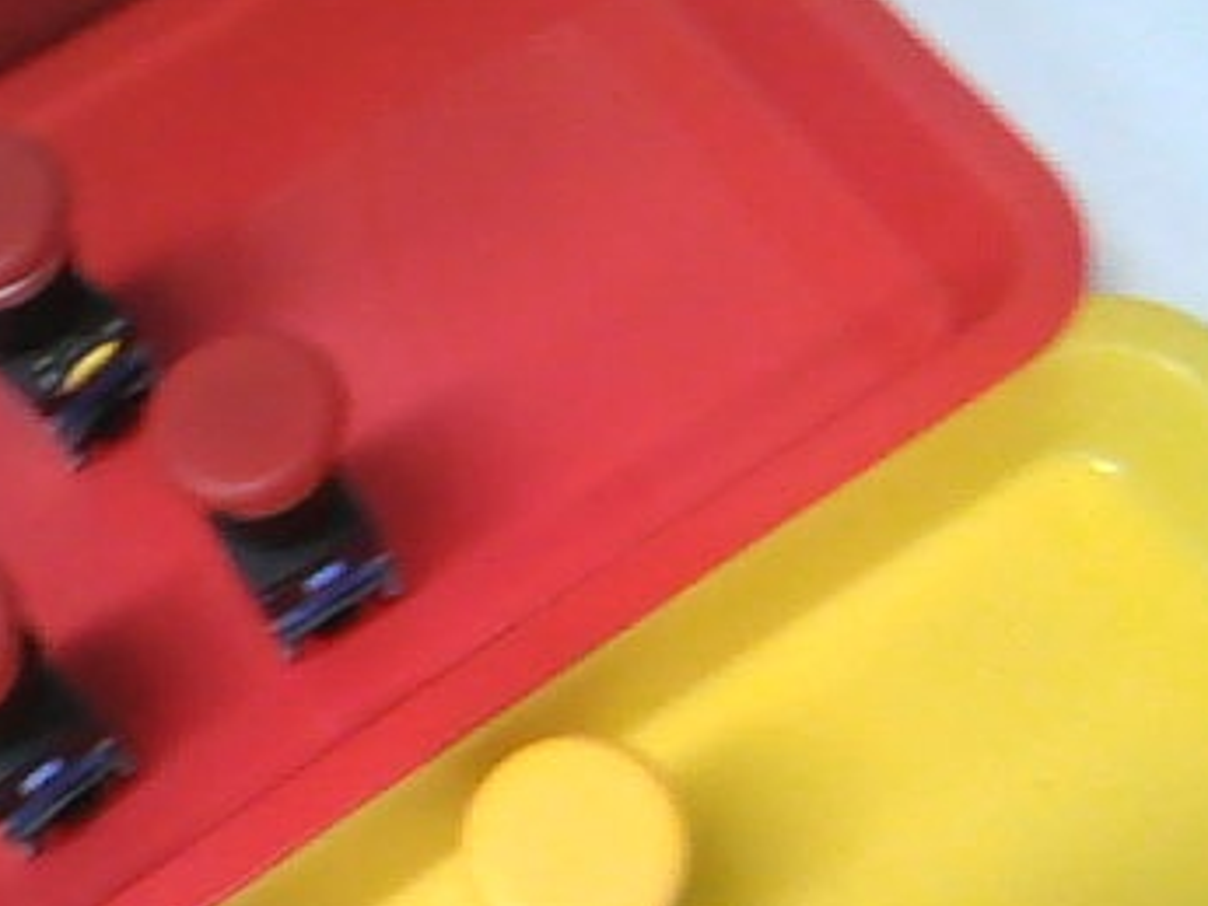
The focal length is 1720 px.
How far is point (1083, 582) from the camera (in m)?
0.371
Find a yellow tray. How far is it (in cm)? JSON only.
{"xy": [1104, 746], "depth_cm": 35.6}
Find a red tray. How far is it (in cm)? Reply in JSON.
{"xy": [530, 124], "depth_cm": 43.6}
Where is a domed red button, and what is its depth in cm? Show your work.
Position in the image: (250, 414)
Edges: (166, 467), (338, 381)
Size in pixels = √((338 - 166)² + (467 - 381)²) = 192 px
True size ≈ 3.6 cm
Depth = focal length · true size / size in pixels = 1720 · 3.6 / 192 = 32.2 cm
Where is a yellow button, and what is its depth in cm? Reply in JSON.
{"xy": [575, 841], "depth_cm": 28.7}
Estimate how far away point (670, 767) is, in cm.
36.7
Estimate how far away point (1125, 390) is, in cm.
37.0
